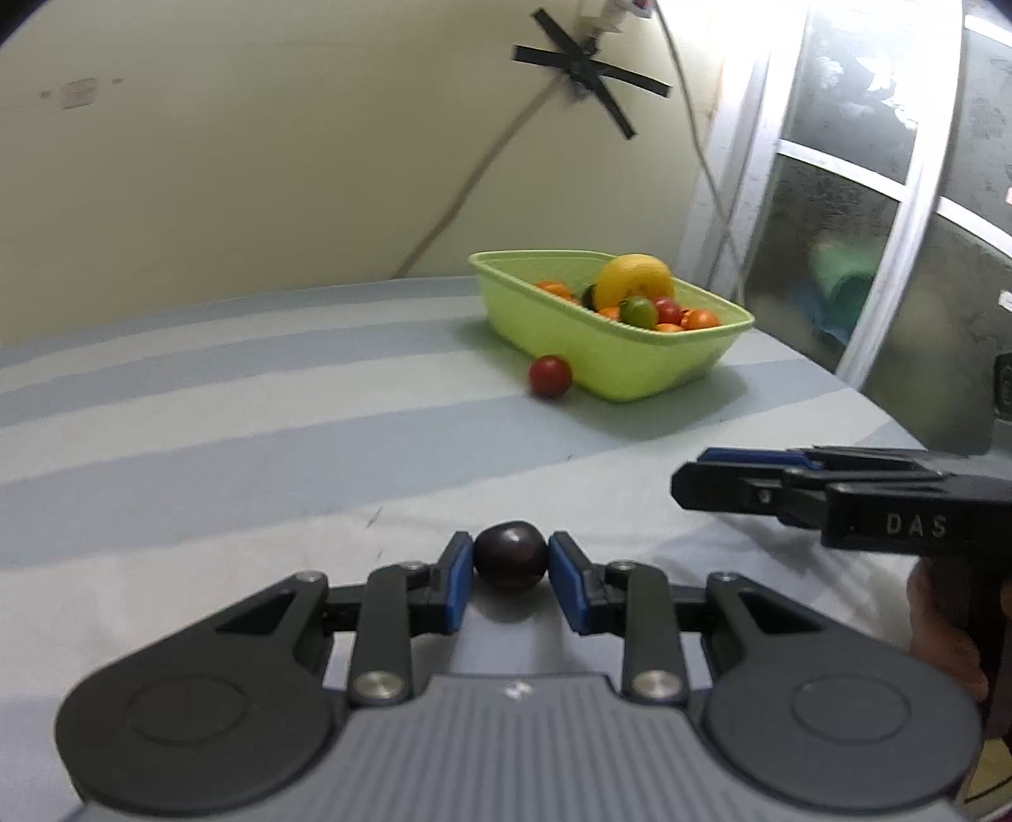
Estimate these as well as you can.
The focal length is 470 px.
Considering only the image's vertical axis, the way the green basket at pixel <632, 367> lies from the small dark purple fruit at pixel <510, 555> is up.
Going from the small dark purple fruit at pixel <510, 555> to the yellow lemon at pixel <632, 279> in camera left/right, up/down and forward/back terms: 9 centimeters to the right, 16 centimeters up and 20 centimeters forward.
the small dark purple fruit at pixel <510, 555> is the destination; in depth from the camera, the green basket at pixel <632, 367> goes closer
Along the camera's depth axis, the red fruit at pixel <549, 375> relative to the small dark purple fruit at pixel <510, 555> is farther.
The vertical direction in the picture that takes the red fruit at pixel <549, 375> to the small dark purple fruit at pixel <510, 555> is down.
